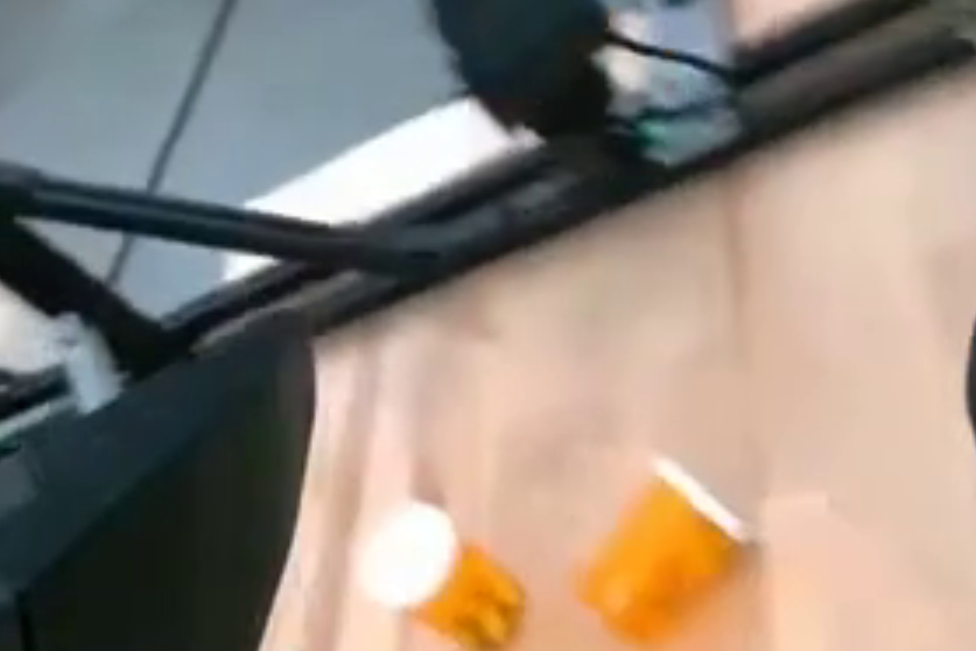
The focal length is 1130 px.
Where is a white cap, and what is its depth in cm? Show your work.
Position in the image: (404, 561)
Endpoints: (369, 596), (445, 520)
Apparent size = sqrt((445 - 369)^2 + (596 - 520)^2) = 107 px
Physical size: about 4.7 cm
Depth = focal length * physical size / apparent size = 1130 * 4.7 / 107 = 49.6 cm
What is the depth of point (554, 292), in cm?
65.9
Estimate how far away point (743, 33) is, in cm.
69.7
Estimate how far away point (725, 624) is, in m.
0.461
